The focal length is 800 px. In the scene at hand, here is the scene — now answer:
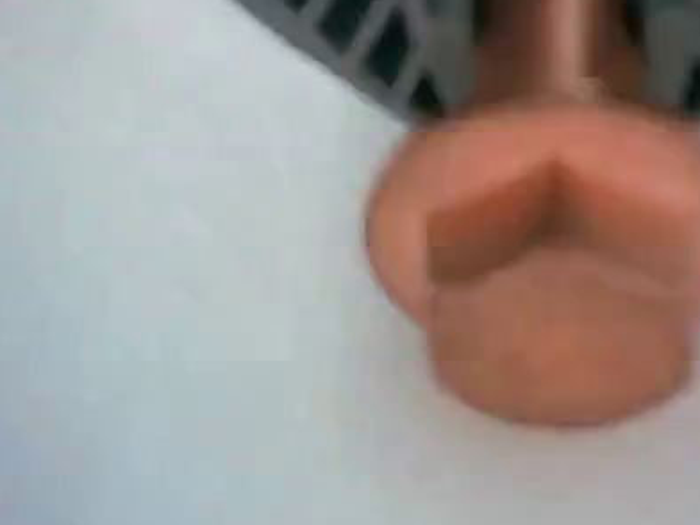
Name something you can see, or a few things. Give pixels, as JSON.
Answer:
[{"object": "copper bolt", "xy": [554, 270]}]

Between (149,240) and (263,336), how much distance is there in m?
0.025

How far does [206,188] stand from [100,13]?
0.094 ft

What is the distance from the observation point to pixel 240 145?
0.403ft

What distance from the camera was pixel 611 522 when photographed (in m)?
0.151

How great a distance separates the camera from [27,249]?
134 millimetres

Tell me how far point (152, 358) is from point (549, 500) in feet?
0.256

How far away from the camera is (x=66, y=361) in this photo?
0.472ft

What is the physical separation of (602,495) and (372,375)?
50mm

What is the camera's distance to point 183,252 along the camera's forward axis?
0.132 metres

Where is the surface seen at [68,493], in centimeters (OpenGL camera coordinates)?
(-5.6, -4.6, -15.9)

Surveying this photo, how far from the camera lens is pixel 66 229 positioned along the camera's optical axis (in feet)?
0.433

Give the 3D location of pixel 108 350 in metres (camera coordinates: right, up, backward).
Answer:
(-0.043, -0.016, -0.142)

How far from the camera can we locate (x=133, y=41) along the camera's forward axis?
0.117m

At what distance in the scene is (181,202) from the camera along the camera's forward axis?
0.420 feet
